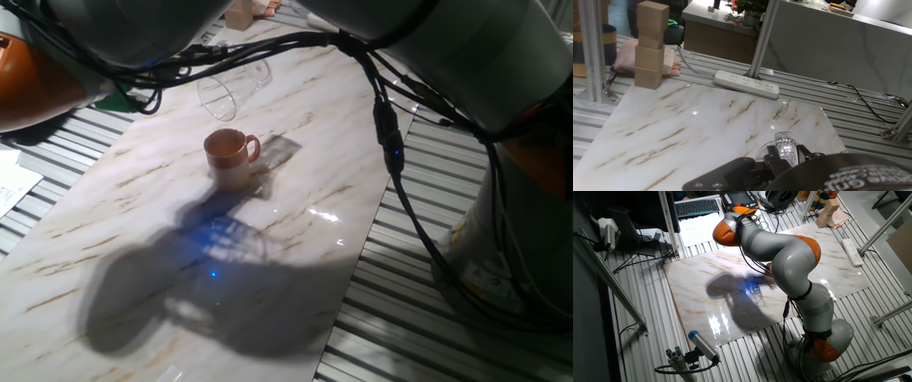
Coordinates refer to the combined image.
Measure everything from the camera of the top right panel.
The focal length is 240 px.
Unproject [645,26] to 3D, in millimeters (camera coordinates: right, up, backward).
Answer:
(-250, 174, -599)

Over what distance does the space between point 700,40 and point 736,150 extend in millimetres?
1928

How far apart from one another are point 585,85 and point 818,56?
180.4cm

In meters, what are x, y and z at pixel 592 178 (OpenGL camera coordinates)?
(-0.266, -0.142, -0.415)

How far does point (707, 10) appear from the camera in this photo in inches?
90.81

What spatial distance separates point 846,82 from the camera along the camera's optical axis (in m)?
2.160

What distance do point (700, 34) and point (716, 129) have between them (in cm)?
183.5

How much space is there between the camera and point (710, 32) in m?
2.251

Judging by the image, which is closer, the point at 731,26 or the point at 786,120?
the point at 786,120

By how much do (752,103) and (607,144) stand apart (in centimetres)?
40.2

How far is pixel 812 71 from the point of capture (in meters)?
2.148

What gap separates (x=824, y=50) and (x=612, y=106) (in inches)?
71.09

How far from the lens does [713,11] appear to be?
7.558ft

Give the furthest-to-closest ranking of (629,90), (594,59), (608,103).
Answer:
(629,90) > (608,103) > (594,59)

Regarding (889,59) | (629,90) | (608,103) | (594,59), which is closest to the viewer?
(594,59)

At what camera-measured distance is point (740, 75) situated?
832mm

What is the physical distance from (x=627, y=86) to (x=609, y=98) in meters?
0.086

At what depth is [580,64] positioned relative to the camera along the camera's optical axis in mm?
637

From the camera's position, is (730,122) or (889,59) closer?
(730,122)

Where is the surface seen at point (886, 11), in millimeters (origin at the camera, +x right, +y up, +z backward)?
(1713, 1042, -2920)

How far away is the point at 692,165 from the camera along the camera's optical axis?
491mm

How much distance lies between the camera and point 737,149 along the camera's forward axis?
56.1 cm
